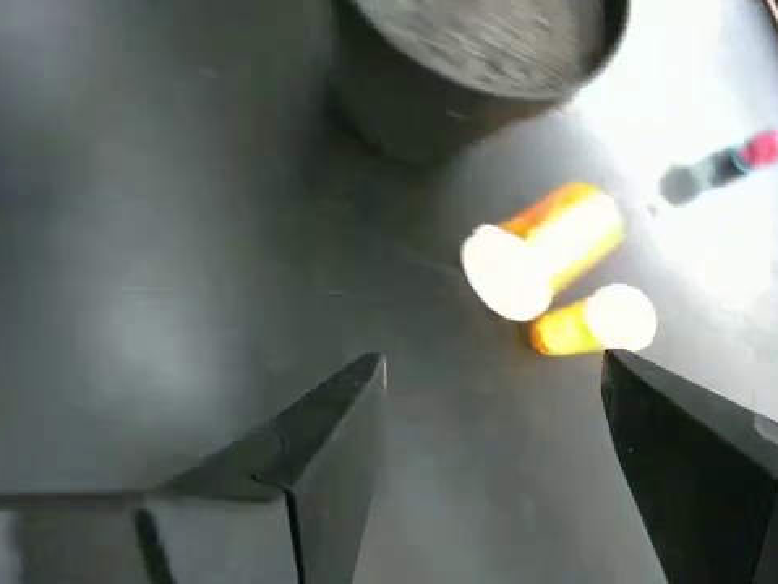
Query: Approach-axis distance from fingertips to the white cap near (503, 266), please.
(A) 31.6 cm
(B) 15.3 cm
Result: B
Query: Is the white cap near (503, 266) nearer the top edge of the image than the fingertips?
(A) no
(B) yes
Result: B
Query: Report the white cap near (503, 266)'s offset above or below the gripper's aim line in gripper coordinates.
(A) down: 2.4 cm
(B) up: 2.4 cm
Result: A
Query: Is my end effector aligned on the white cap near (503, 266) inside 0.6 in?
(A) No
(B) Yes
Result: A
